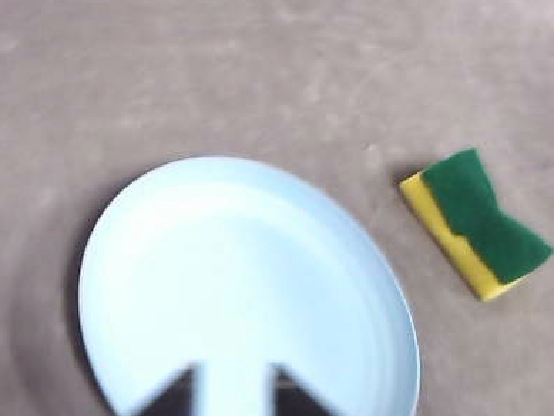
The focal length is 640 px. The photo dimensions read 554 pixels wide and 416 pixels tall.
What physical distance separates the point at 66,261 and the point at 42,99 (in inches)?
4.50

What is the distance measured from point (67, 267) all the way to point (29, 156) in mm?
74

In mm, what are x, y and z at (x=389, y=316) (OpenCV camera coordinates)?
(67, 66, 390)

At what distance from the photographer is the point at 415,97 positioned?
580 millimetres

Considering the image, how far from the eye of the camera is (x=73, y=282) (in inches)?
13.05

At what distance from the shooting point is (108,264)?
0.341 metres

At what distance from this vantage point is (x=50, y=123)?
0.385 metres

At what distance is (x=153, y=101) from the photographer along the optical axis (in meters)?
0.435

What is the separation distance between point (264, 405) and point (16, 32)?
0.918 ft

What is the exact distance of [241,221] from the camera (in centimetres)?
40.0

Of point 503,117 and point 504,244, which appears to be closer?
point 504,244

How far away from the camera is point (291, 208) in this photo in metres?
0.410

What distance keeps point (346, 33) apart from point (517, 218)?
0.708 feet

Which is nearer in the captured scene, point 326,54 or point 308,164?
point 308,164

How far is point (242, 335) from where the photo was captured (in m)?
0.358

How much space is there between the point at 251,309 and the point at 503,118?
1.198 feet

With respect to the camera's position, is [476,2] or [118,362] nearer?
[118,362]

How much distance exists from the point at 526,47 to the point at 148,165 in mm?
491

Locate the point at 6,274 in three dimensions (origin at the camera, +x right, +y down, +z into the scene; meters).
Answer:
(-0.136, 0.033, 0.318)

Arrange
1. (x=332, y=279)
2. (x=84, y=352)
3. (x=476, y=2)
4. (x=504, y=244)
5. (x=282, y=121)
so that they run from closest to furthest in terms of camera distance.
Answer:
(x=84, y=352) → (x=332, y=279) → (x=504, y=244) → (x=282, y=121) → (x=476, y=2)

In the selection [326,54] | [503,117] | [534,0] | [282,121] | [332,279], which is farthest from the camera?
[534,0]

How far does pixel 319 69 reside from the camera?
54.1cm

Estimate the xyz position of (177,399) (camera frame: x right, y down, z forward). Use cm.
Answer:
(-1.7, 3.3, 10.8)
